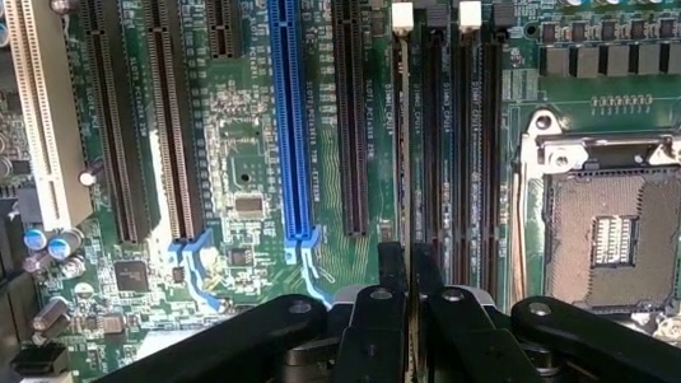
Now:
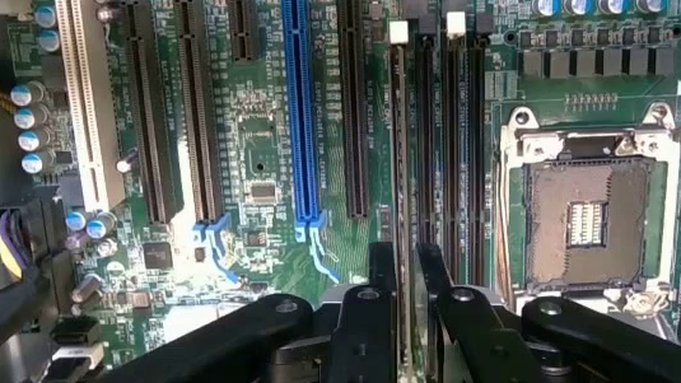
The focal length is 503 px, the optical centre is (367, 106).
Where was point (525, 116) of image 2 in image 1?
[546, 120]
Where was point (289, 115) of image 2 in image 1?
[277, 119]
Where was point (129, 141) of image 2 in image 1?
[95, 149]
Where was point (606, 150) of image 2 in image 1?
[638, 159]
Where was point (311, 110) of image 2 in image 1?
[302, 113]
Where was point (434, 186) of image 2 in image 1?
[443, 199]
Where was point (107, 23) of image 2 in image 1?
[65, 14]
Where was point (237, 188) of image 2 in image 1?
[219, 202]
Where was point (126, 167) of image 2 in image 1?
[90, 179]
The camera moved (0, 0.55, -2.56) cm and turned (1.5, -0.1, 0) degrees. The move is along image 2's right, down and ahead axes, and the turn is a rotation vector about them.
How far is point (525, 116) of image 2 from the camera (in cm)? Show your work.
Match in image 1: (546, 120)
Lens distortion: small
With the camera's turn undone = (546, 120) rotated by (-1.5, 0.1, 0) degrees = (547, 133)
Parallax in x = 547 - 525 = 22 px
Pixels from centre = 547 - 367 = 180 px
Depth = (focal length * move right - pixels from centre * move ahead) / parallax = (503 * 0 - 180 * (-2.56)) / 22 = (0 - (-460.8)) / 22 = 460.8 / 22 = 20.9 cm
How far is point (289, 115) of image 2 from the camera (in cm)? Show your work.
Match in image 1: (277, 119)
Lens distortion: small
With the camera's turn undone = (277, 119) rotated by (-1.5, 0.1, 0) degrees = (278, 132)
Parallax in y = 132 - 115 = 17 px
Pixels from centre = 132 - 106 = 26 px
Depth = (focal length * move down - pixels from centre * move ahead) / parallax = (503 * 0.55 - 26 * (-2.56)) / 17 = (276.65 - (-66.56)) / 17 = 343.21 / 17 = 20.2 cm
